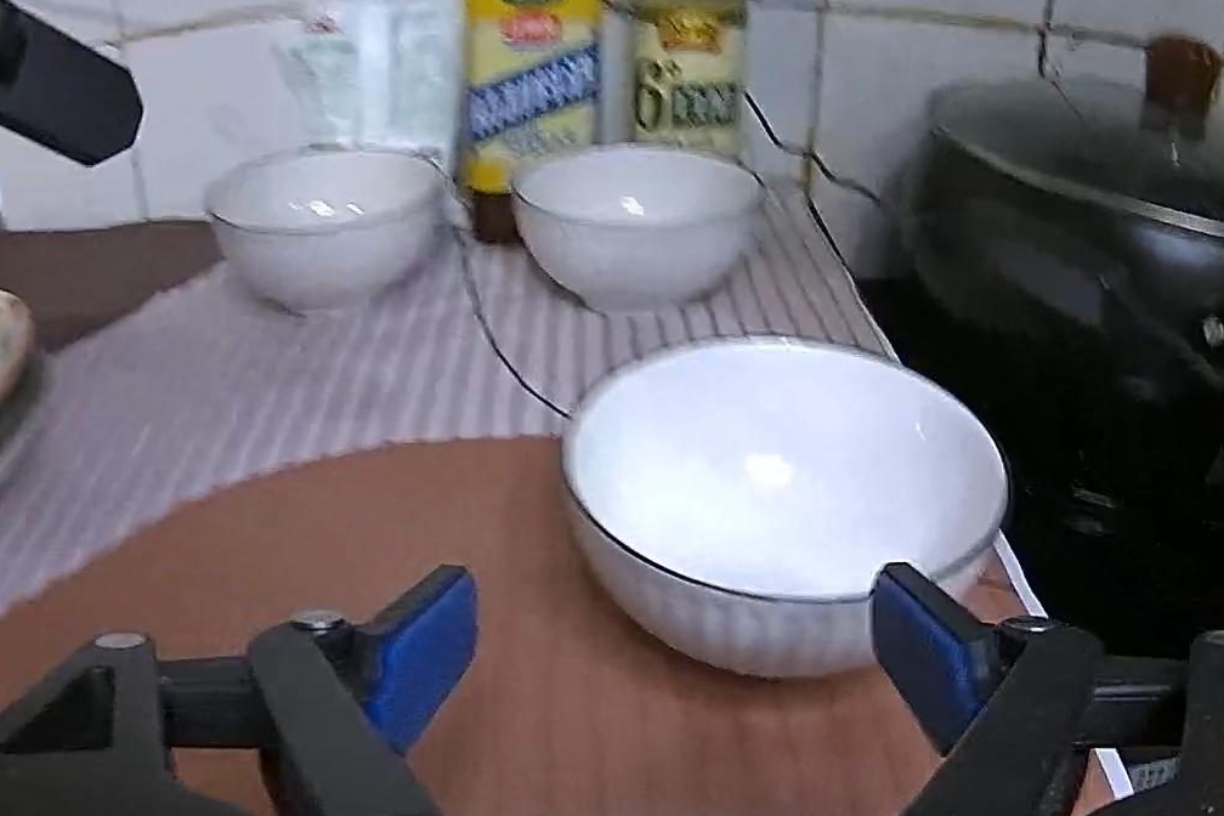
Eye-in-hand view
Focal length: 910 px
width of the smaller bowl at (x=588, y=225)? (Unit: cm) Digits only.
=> 10.5
